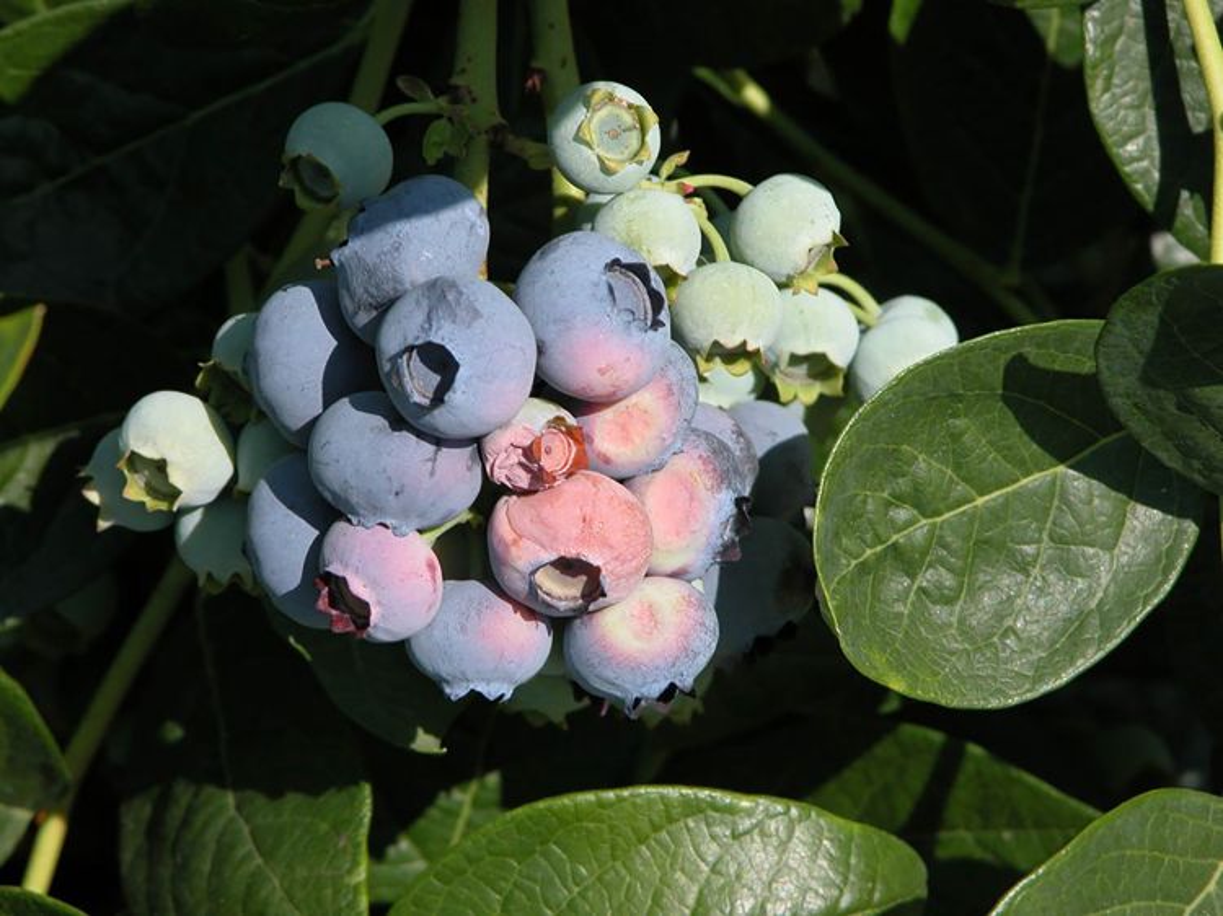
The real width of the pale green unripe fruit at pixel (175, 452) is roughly 1 centimetre.
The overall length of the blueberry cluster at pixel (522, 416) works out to 8 centimetres.
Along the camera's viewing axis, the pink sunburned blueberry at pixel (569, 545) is 21 centimetres out.
